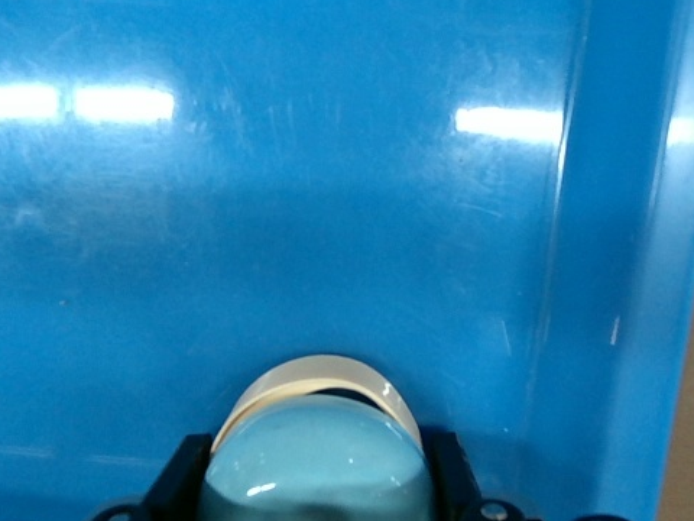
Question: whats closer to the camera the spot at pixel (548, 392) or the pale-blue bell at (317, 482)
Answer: pale-blue bell at (317, 482)

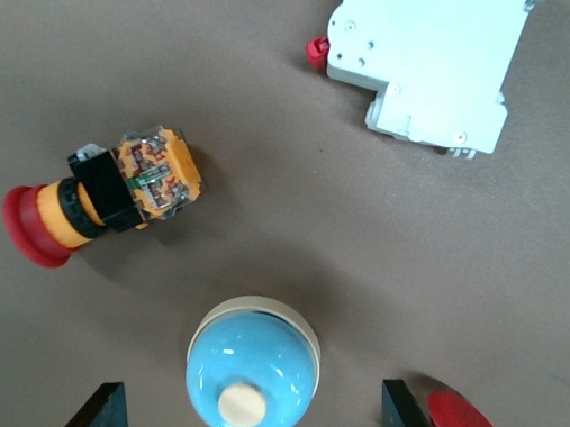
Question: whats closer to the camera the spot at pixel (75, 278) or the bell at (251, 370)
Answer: bell at (251, 370)

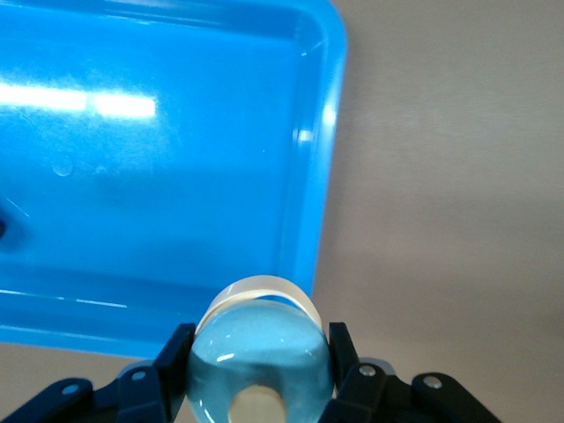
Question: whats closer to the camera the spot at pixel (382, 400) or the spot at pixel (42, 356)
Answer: spot at pixel (382, 400)

